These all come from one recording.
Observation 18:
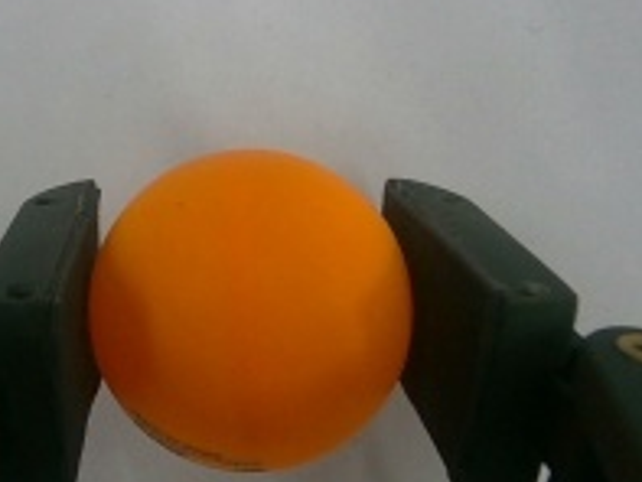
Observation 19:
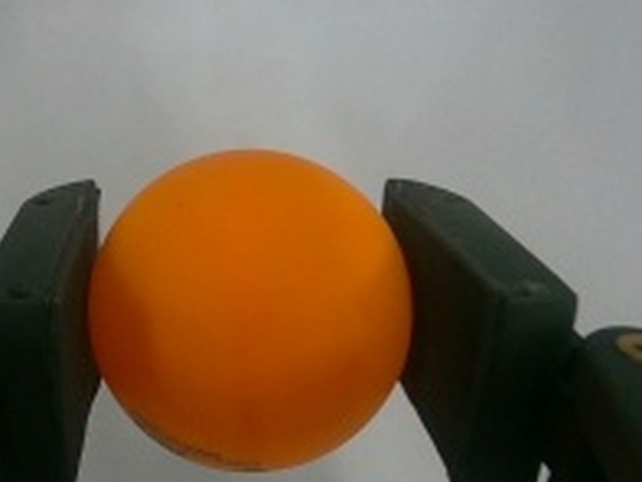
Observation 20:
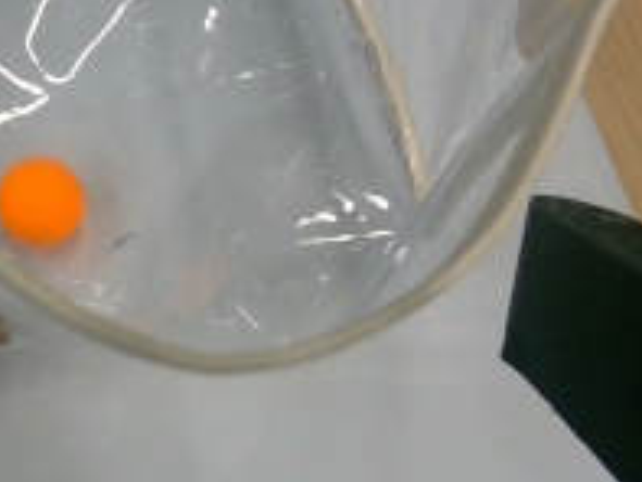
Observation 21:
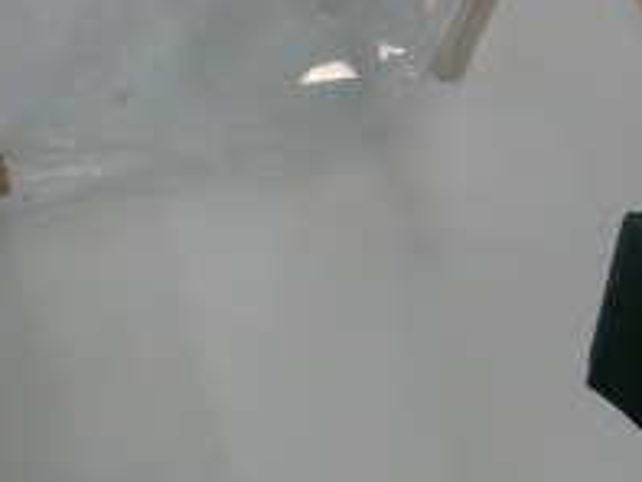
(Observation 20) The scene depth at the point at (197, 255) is 33.3 cm.
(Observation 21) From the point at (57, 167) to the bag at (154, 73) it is 6.1 cm.
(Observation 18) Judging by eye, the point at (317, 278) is 8.6 cm from the camera.
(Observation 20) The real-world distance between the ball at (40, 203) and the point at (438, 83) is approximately 20.5 cm.
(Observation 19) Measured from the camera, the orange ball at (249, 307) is 8.4 cm away.
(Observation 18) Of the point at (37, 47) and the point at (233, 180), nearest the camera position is the point at (233, 180).
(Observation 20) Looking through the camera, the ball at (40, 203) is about 29.7 cm away.
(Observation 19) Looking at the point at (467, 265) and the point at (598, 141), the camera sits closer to the point at (467, 265).
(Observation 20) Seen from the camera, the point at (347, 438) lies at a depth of 32.3 cm.
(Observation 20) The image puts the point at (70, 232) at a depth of 31.0 cm.
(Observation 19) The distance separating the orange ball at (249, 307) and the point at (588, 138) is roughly 12.8 cm.
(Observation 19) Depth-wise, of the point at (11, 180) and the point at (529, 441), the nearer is the point at (529, 441).
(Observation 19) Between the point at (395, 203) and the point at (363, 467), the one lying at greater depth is the point at (363, 467).
